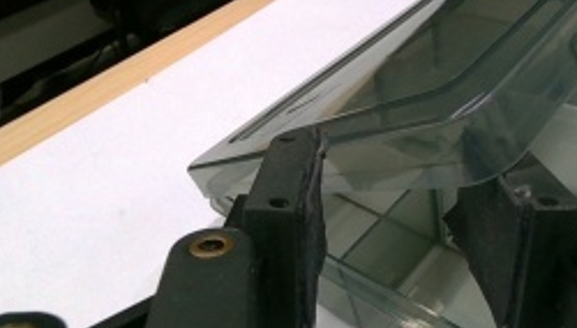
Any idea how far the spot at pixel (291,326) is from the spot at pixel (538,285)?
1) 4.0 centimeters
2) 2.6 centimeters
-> 1)
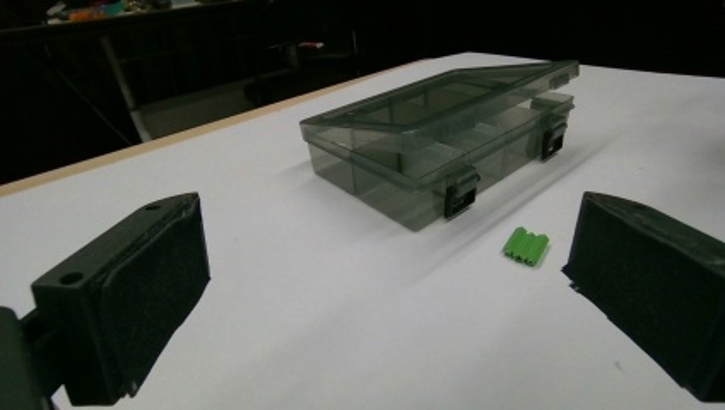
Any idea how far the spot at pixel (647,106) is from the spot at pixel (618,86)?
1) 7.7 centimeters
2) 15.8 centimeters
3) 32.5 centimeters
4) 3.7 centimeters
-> 1)
